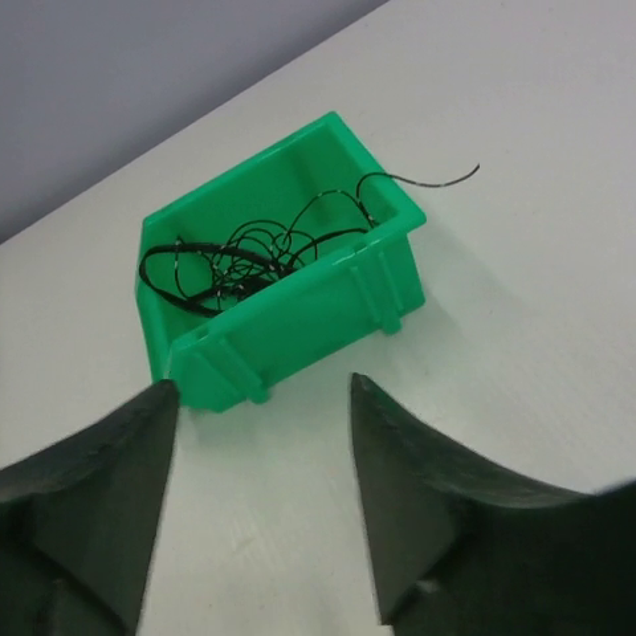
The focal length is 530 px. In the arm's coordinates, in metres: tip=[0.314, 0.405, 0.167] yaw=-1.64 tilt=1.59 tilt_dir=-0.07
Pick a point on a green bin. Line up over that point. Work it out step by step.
Green bin: pixel (305, 319)
Spot straight below the gripper: (375, 544)
Offset right in the image ≈ -0.013 m
Offset up in the image ≈ 0.103 m
Image right, in the arm's axes = (cos(yaw), sin(yaw)) = (cos(-1.64), sin(-1.64)) = (-0.069, -0.998)
Image up, in the arm's axes = (-sin(yaw), cos(yaw)) = (0.998, -0.069)
Move = offset right × image right + offset up × image up = -0.013 × (-0.069, -0.998) + 0.103 × (0.998, -0.069) = (0.104, 0.006) m
Target = tip + move = (0.314, 0.405) + (0.104, 0.006) = (0.418, 0.411) m
Length of the move = √(0.104² + 0.006²) = 0.104 m
Lined up before moving (within 0.02 m)? 0.104 ≥ 0.02, so no
